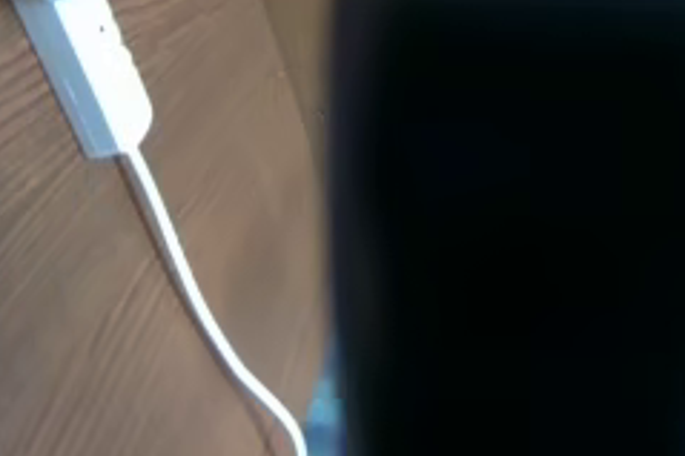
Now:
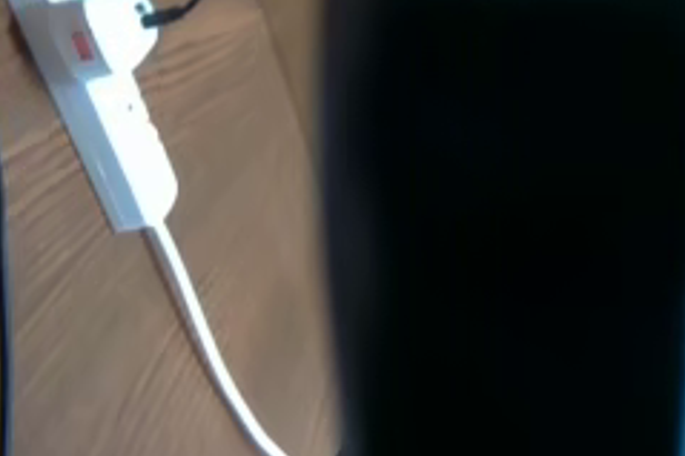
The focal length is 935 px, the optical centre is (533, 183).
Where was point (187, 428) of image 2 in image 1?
[164, 359]
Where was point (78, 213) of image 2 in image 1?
[48, 138]
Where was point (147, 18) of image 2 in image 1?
out of view
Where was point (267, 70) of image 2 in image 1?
out of view
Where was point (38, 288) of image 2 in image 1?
[7, 214]
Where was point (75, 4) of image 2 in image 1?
out of view
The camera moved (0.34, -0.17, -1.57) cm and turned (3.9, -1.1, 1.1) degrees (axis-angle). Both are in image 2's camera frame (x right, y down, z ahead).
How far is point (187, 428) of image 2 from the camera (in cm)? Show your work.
In image 1: (164, 359)
Lens distortion: small
Corrected for the turn = (164, 359) rotated by (-3.9, 1.1, -1.1) degrees = (183, 431)
Disparity in x = 183 - 187 = -4 px, too small to triangulate
Depth by eye ≈ 62.4 cm
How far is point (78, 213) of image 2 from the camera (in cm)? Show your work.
In image 1: (48, 138)
Lens distortion: small
Corrected for the turn = (48, 138) rotated by (-3.9, 1.1, -1.1) degrees = (71, 211)
Disparity in x = 71 - 78 = -7 px, too small to triangulate
Depth by eye ≈ 55.0 cm
